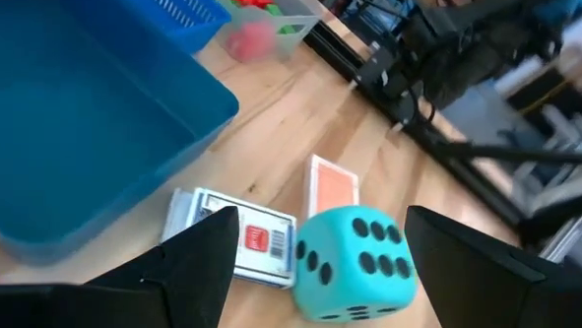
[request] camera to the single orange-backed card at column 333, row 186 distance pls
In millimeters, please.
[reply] 360 millimeters
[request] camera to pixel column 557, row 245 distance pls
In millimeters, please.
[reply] 502 millimeters
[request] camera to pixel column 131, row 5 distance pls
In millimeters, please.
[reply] 287 millimeters
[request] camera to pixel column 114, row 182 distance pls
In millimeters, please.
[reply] 256 millimeters
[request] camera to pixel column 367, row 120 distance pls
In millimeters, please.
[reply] 519 millimeters
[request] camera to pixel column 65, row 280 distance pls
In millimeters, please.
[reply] 206 millimeters
